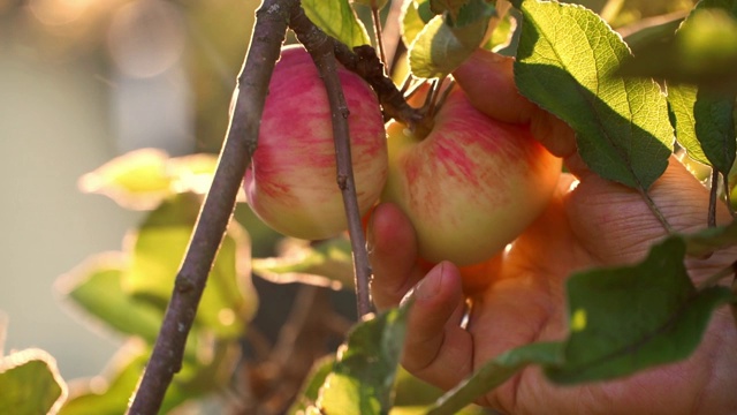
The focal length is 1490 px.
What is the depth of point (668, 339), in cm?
43.4
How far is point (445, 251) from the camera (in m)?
0.601
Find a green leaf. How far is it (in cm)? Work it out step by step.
Location: (635, 317)
Edges: (547, 368), (724, 287)
Apparent span = sqrt((724 - 547)^2 + (368 - 287)^2) = 195 px
Actual span: about 5.7 cm
Distance = focal length * actual span / apparent span = 1490 * 5.7 / 195 = 43.6 cm
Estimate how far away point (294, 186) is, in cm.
57.4
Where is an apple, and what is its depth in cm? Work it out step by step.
Location: (310, 151)
Edges: (303, 47), (303, 236)
Apparent span = 236 - 47 = 189 px
Actual span: about 7.3 cm
Distance = focal length * actual span / apparent span = 1490 * 7.3 / 189 = 57.6 cm
